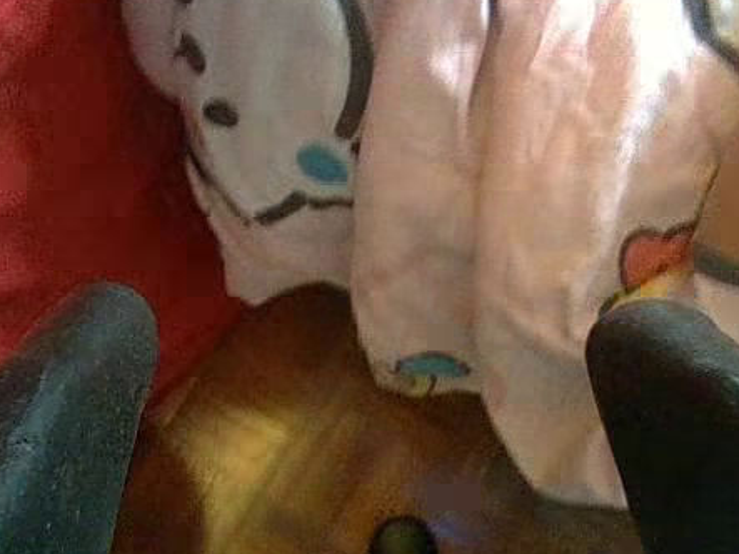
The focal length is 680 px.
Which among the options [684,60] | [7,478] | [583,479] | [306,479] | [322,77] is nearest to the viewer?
[7,478]

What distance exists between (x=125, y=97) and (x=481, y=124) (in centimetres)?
21.7

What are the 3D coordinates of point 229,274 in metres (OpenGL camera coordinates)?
(-0.098, 0.001, -0.463)

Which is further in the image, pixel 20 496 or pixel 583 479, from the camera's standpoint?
pixel 583 479

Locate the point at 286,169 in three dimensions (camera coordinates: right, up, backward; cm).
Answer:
(-4.3, 5.5, -34.6)

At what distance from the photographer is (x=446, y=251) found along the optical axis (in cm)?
32.3

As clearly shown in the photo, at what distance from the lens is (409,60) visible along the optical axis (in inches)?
10.96

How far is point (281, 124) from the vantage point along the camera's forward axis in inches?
12.84

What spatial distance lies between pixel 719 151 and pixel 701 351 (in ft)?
0.664

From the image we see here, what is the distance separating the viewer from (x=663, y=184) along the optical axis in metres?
0.261

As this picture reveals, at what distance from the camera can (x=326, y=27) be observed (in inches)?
11.31

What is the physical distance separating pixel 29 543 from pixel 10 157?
1.036 feet

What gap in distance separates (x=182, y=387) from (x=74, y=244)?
11.80 inches

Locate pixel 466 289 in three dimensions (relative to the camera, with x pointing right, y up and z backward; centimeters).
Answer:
(4.8, -0.7, -34.0)

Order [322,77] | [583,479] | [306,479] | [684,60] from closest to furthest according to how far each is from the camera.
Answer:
[684,60] < [322,77] < [583,479] < [306,479]

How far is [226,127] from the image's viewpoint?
34.3 centimetres

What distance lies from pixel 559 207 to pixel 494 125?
42 millimetres

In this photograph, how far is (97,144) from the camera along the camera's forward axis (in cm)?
38.1

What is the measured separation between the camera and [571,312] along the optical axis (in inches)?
11.54

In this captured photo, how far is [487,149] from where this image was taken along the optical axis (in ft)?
0.921

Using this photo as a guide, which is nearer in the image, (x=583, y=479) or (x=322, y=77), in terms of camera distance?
(x=322, y=77)

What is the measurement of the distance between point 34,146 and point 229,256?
13.9 centimetres

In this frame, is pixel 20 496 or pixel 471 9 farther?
pixel 471 9
